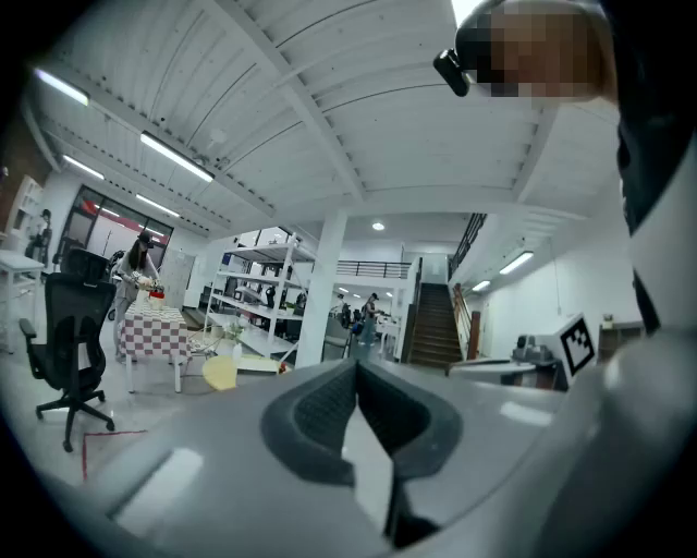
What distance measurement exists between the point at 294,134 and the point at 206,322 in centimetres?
322.2

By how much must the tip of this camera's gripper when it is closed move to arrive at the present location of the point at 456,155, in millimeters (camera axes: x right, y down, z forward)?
(1075, -1323, 1174)

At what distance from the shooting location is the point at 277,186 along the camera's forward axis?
7.385 ft

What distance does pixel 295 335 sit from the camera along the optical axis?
7.531ft

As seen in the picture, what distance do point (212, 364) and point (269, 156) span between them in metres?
2.251

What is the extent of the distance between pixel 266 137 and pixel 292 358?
2.965m

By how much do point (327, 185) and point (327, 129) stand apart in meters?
0.939

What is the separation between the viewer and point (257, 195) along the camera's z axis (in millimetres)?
2498

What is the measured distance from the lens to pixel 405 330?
325.6 centimetres

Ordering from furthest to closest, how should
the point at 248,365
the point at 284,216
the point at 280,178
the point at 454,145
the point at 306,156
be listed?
the point at 284,216 → the point at 280,178 → the point at 306,156 → the point at 454,145 → the point at 248,365

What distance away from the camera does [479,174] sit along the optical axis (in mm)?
1414

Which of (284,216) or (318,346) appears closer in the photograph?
(318,346)

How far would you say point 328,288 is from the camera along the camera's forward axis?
2135mm

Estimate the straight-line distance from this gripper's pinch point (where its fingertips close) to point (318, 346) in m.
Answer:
2.091

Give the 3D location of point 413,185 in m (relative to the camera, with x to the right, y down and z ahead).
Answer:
(0.791, -1.190, 1.876)

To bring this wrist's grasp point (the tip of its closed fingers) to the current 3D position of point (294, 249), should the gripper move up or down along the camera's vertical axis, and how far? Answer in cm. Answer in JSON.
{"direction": "up", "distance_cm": 41.1}

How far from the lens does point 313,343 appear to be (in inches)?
75.78

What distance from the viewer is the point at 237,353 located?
0.940m

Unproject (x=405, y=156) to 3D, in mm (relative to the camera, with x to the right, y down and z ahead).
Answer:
(576, -1304, 1472)

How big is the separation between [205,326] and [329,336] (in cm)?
232.7

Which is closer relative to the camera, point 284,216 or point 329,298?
point 329,298

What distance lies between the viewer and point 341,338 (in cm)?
227.3

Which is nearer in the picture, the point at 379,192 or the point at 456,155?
the point at 456,155

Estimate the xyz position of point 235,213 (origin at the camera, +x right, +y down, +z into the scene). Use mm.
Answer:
(-2621, -1474, 3116)

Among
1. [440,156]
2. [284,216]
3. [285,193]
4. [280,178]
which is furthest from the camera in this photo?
[284,216]

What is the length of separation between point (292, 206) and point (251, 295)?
67.95 inches

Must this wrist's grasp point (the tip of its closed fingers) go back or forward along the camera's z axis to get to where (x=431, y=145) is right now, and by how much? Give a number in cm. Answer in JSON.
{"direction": "forward", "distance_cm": 115.5}
